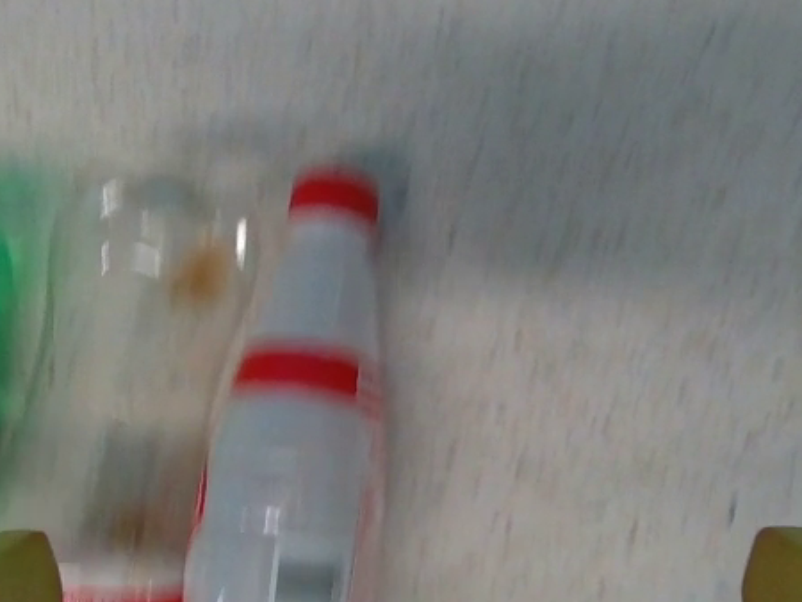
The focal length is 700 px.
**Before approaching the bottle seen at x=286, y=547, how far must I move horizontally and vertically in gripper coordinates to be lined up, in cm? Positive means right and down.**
-2.9, 6.4

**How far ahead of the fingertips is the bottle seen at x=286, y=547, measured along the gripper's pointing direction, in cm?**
6.7

